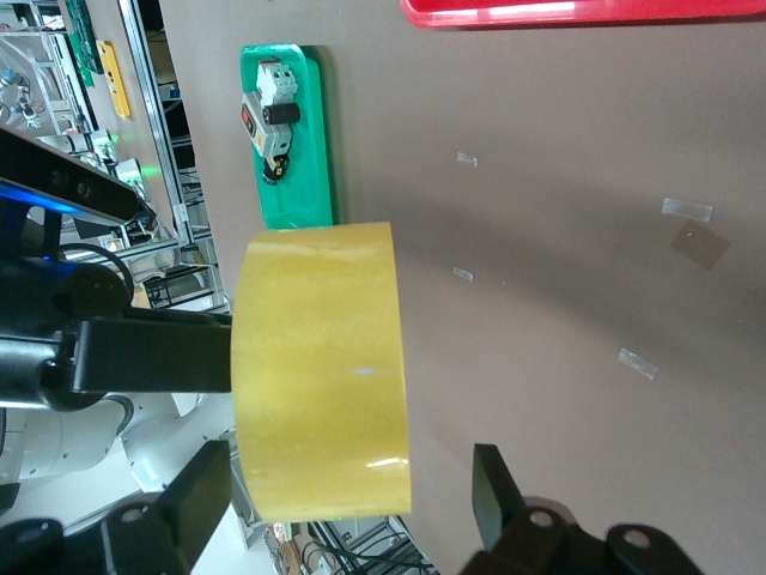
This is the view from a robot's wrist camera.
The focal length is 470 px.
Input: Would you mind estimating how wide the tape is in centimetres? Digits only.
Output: 5.7
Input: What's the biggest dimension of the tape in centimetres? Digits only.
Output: 10.9
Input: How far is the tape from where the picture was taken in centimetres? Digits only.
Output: 15.2
